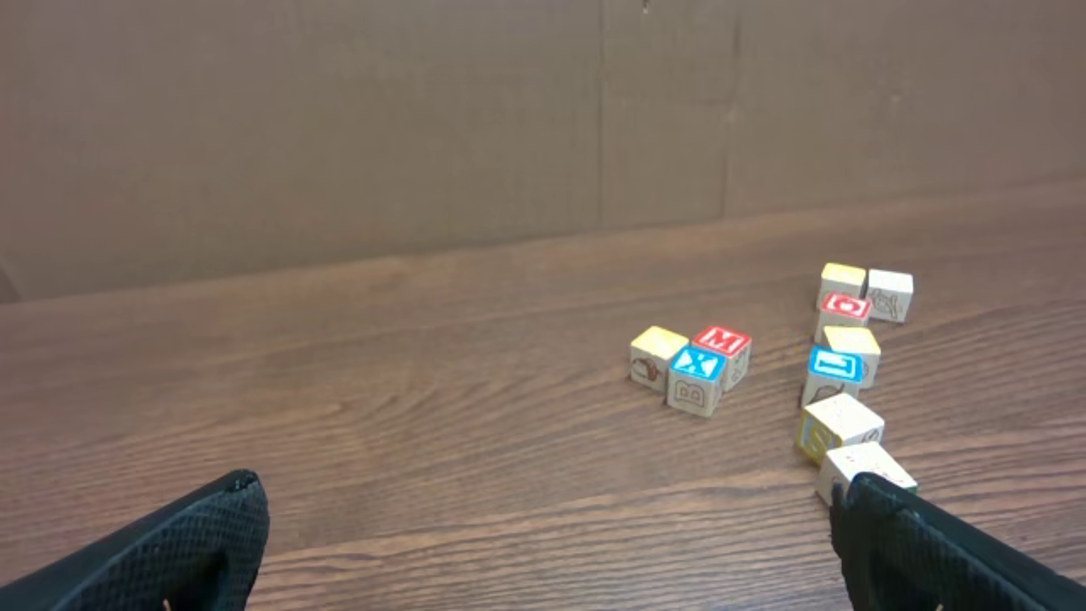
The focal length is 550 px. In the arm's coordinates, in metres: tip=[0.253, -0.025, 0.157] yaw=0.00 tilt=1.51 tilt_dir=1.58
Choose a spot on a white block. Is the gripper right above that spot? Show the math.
White block: pixel (857, 455)
Spot straight below the gripper: below the picture
Gap right in the picture ~ 0.153 m
Gap up in the picture ~ 0.141 m
Picture right, in the arm's axes = (cos(yaw), sin(yaw)) = (cos(0.00), sin(0.00)) = (1.000, 0.000)
Picture up, in the arm's axes = (-sin(yaw), cos(yaw)) = (0.000, 1.000)
Move = gap right * picture right + gap up * picture up = 0.153 * (1.000, 0.000) + 0.141 * (0.000, 1.000) = (0.153, 0.141) m
Target = tip + move = (0.253, -0.025) + (0.153, 0.141) = (0.406, 0.116) m
Length of the move = sqrt(0.153**2 + 0.141**2) = 0.208 m
Lined up (within 0.02 m)? 0.208 >= 0.02, so no
